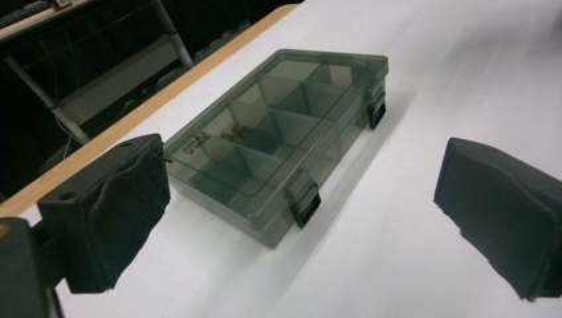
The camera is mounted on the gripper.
| the box at (x=279, y=141) vs the surface at (x=137, y=105) nearer | box at (x=279, y=141) |
| camera-to-surface at (x=162, y=94) distance (cm) | 50.2 |
| the surface at (x=362, y=33) camera depth (cm) | 42.7 |
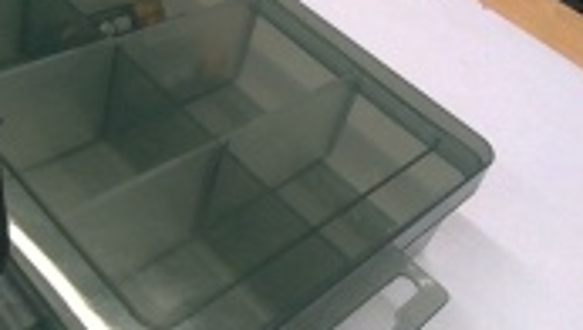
| the box at (x=116, y=102) vs the surface at (x=517, y=260) nearer | box at (x=116, y=102) |
| camera-to-surface at (x=547, y=180) distance (cm) | 29.6 |
| the surface at (x=65, y=203) camera depth (cm) | 22.0 |
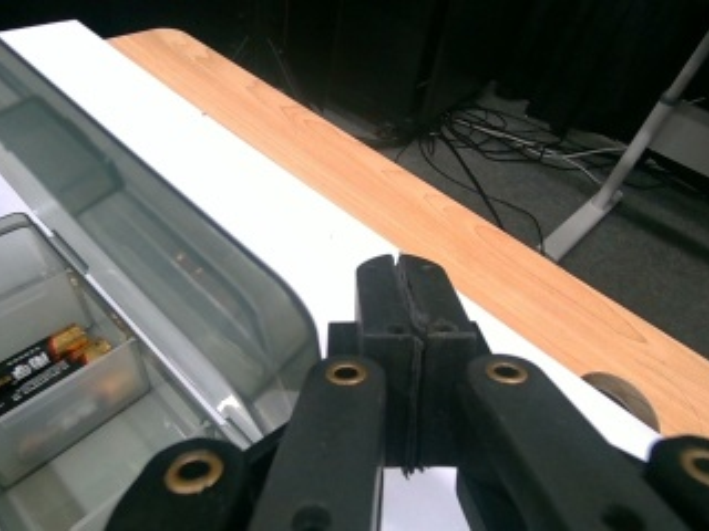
| the batteries at (x=34, y=366) vs the surface at (x=497, y=144) nearer | batteries at (x=34, y=366) |
| camera-to-surface at (x=29, y=253) distance (cm) | 23.9 |
| the surface at (x=326, y=160) camera depth (cm) | 39.9 |
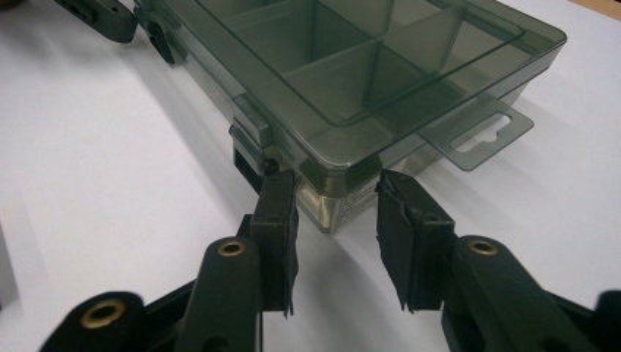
| the surface at (x=340, y=276) vs the surface at (x=412, y=94) nearer | surface at (x=412, y=94) |
| camera-to-latch at (x=252, y=144) distance (cm) | 10.0 |
| the surface at (x=201, y=182) camera depth (cm) | 14.4 |
